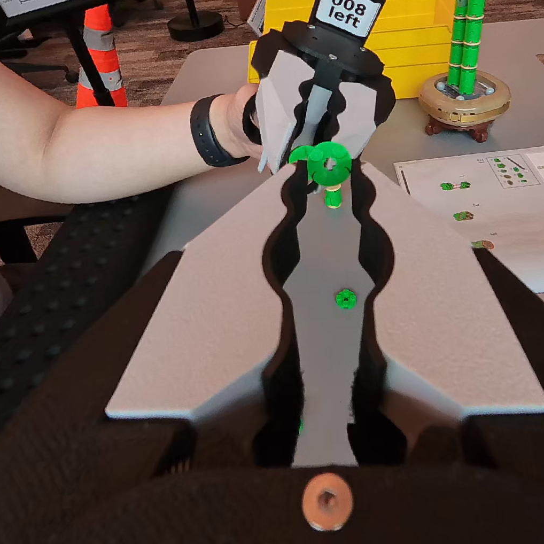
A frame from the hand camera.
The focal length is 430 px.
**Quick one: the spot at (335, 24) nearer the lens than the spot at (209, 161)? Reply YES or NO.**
YES.

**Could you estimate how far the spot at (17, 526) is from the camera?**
~6.3 cm.

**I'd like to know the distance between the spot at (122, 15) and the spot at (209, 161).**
~367.0 cm.

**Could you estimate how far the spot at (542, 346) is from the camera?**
~7.0 cm.

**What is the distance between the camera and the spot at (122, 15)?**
~331.8 cm.

